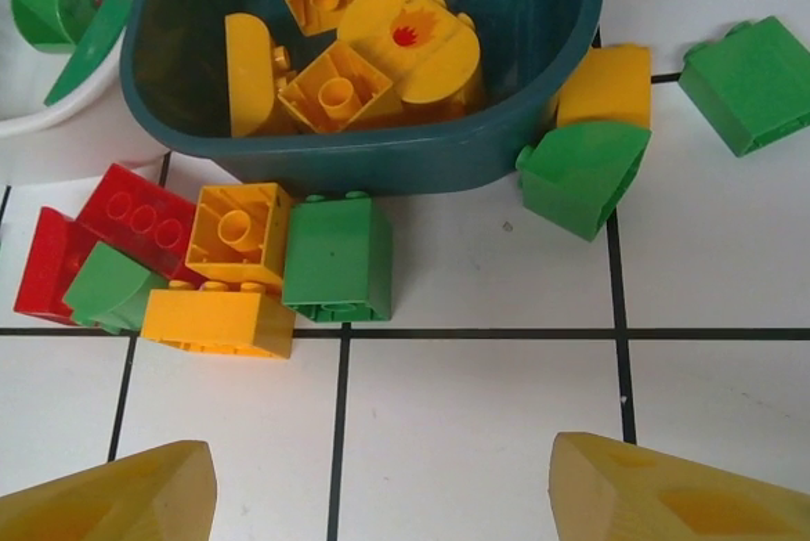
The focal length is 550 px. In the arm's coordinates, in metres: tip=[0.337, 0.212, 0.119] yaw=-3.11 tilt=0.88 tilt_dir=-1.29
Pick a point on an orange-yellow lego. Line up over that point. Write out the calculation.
Orange-yellow lego: at (219, 321)
Where the gripper would land: (464, 475)
Error right in the image ≈ -0.079 m
Error up in the image ≈ 0.053 m
Image right, in the arm's axes = (cos(yaw), sin(yaw)) = (cos(-3.11), sin(-3.11)) = (-1.000, -0.032)
Image up, in the arm's axes = (-sin(yaw), cos(yaw)) = (0.032, -1.000)
Move = error right × image right + error up × image up = -0.079 × (-1.000, -0.032) + 0.053 × (0.032, -1.000) = (0.081, -0.050) m
Target = tip + move = (0.337, 0.212) + (0.081, -0.050) = (0.418, 0.162) m
Length of the move = √(0.081² + (-0.050)²) = 0.095 m
Lined up before moving (within 0.02 m)? 0.095 ≥ 0.02, so no
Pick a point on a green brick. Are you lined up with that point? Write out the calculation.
Green brick: at (337, 266)
Where the gripper would land: (464, 475)
Error right in the image ≈ -0.034 m
Error up in the image ≈ 0.068 m
Image right, in the arm's axes = (cos(yaw), sin(yaw)) = (cos(-3.11), sin(-3.11)) = (-1.000, -0.032)
Image up, in the arm's axes = (-sin(yaw), cos(yaw)) = (0.032, -1.000)
Move = error right × image right + error up × image up = -0.034 × (-1.000, -0.032) + 0.068 × (0.032, -1.000) = (0.036, -0.067) m
Target = tip + move = (0.337, 0.212) + (0.036, -0.067) = (0.373, 0.145) m
Length of the move = √(0.036² + (-0.067)²) = 0.076 m
Lined up (within 0.02 m)? 0.076 ≥ 0.02, so no
